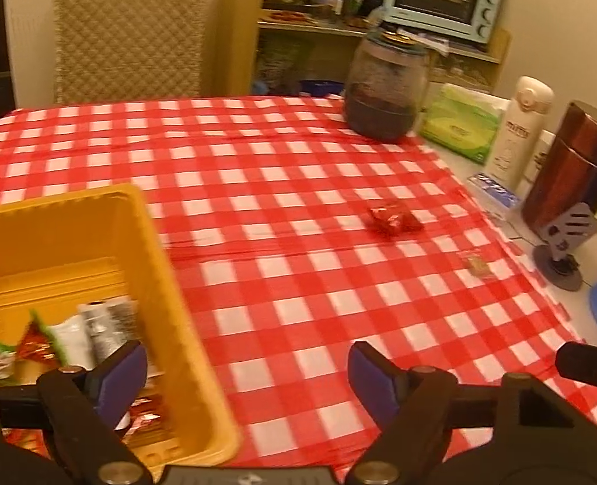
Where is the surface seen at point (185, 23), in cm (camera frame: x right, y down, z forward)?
(-30.5, -62.1, 109.0)

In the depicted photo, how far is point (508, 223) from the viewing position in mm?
584

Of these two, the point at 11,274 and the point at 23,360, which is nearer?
the point at 23,360

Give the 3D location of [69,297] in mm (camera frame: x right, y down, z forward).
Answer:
(-201, 49, 344)

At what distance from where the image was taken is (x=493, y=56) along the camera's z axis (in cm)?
133.2

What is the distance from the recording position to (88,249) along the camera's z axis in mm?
374

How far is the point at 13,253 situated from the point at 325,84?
134.2 centimetres

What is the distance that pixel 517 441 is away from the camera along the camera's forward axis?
0.065 meters

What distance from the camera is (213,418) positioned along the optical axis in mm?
234

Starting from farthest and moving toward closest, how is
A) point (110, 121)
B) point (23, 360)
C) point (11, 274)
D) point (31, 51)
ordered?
point (31, 51), point (110, 121), point (11, 274), point (23, 360)

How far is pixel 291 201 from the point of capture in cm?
51.5

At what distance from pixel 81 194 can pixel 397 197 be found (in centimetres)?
38.9

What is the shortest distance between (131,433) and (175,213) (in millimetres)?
259

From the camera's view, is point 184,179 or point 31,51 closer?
point 184,179

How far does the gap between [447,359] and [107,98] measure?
114.6 cm

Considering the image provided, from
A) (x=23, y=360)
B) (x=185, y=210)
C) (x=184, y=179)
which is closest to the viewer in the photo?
(x=23, y=360)

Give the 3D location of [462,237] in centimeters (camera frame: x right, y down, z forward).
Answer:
(20.8, -0.6, 52.4)

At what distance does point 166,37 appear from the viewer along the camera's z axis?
43.00 inches

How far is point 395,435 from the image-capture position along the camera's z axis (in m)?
0.073

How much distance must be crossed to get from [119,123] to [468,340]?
547mm

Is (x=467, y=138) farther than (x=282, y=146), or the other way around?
(x=467, y=138)

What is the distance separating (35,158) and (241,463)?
0.458m

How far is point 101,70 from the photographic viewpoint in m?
1.070
